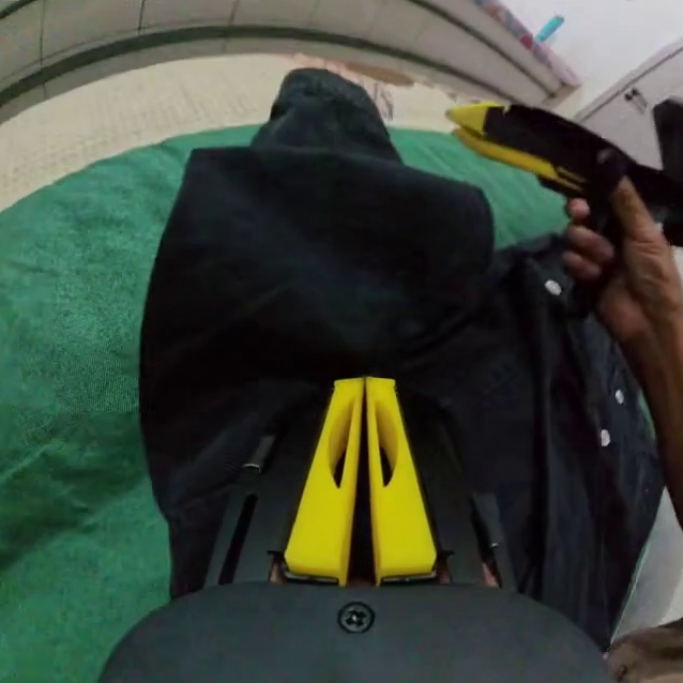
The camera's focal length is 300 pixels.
How far from the camera would you say pixel [579, 350] is?
1. 23.3 centimeters 2. 9.3 centimeters 3. 14.7 centimeters
Answer:
1.
Give me the depth of pixel [167, 205].
1. 13.8 centimeters 2. 26.4 centimeters
Answer:
1.
Need to know if pixel [501, 446] is further from the camera than pixel [579, 335].
1. Yes 2. No
Answer:
2.
Depth estimate for pixel [512, 246], please.
1. 12.7 centimeters 2. 23.9 centimeters 3. 6.8 centimeters
Answer:
2.
What depth does the camera see pixel [552, 484] at?
1. 16.0 centimeters 2. 34.8 centimeters
Answer:
1.
how far away is pixel [286, 474] from the camera in this shot
1. 7.9 centimeters 2. 4.9 centimeters
Answer:
1.
